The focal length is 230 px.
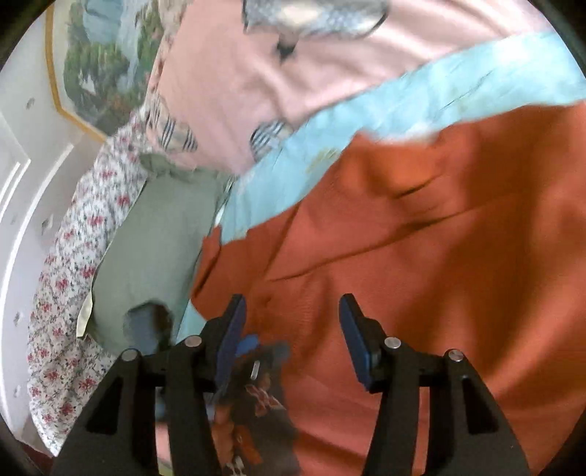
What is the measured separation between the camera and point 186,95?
1.218ft

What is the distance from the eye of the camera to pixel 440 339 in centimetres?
12.1

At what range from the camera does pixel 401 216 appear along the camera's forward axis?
187 millimetres

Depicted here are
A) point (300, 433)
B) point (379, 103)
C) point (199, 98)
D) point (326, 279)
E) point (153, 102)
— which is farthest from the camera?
point (153, 102)

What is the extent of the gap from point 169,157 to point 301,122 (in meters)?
0.460

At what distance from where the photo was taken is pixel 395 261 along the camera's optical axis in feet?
0.589

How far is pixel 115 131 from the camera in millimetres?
905

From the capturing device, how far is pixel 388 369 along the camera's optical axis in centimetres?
6.7

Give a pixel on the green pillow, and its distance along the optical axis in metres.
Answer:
[154,252], 0.505 metres

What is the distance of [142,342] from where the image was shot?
0.471ft

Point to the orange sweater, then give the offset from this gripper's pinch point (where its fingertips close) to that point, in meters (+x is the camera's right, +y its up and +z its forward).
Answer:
(421, 293), offset (0.100, -0.003, 0.022)

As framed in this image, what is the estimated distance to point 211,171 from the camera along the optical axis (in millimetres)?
608

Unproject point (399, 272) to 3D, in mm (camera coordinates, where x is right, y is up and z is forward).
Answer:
(91, -26, 173)

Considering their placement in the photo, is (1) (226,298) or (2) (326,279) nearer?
(2) (326,279)

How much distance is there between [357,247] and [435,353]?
12.7 centimetres

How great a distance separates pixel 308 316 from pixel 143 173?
0.691 meters

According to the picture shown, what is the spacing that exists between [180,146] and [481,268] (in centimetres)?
68.1

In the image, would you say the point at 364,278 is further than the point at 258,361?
No

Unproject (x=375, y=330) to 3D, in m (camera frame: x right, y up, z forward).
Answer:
(0.036, -0.037, 0.085)
